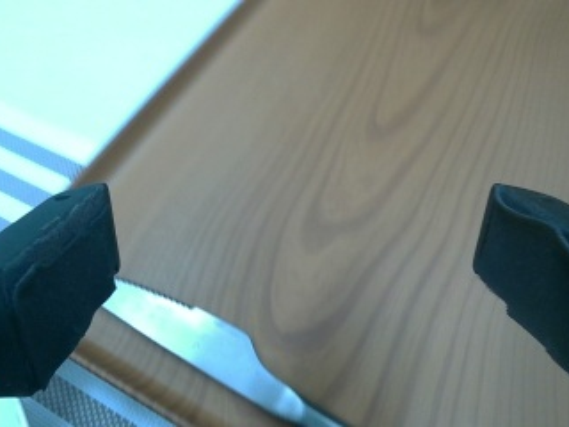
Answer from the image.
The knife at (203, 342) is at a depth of 16.1 centimeters.
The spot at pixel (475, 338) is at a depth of 16.5 centimeters.
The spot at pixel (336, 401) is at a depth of 15.1 centimeters.
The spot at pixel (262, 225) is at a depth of 19.1 centimeters.
